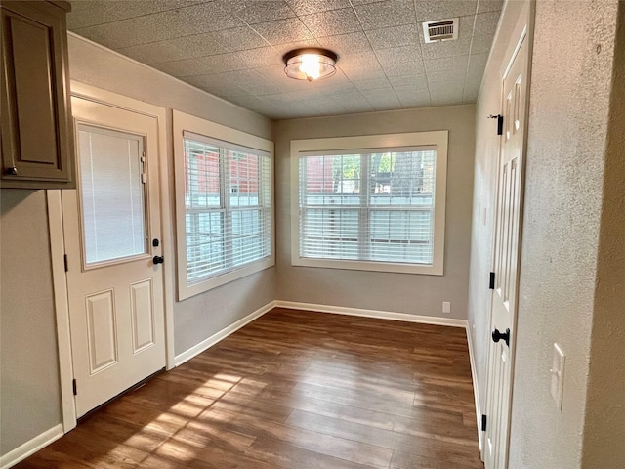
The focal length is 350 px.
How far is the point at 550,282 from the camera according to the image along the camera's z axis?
862 mm

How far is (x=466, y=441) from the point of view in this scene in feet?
6.98

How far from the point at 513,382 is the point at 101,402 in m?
2.57

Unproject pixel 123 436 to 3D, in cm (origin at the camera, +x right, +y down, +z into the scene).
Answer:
(-117, 125, 219)

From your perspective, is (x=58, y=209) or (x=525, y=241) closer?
(x=525, y=241)

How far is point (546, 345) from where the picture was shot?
0.87m

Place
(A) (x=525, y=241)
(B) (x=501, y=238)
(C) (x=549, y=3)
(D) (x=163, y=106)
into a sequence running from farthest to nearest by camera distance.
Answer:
1. (D) (x=163, y=106)
2. (B) (x=501, y=238)
3. (A) (x=525, y=241)
4. (C) (x=549, y=3)

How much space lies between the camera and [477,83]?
3070 mm

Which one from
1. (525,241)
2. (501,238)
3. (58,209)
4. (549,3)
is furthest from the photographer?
(58,209)

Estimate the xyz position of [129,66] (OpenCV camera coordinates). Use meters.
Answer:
(-1.31, -1.20, 2.54)

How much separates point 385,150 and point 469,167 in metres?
0.93

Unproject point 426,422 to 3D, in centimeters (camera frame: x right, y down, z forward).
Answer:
(74, 123, 231)

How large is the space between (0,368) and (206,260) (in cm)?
177

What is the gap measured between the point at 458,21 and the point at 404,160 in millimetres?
2146

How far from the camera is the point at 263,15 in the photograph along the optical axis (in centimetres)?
192

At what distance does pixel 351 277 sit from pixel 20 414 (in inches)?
129

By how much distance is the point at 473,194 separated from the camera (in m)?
3.73

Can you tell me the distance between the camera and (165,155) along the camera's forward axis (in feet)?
9.42

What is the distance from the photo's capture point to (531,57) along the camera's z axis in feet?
3.78

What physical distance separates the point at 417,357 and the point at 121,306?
254 centimetres

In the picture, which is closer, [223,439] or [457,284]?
[223,439]

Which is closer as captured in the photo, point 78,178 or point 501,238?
point 501,238

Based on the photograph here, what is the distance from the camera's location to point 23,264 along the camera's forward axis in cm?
196
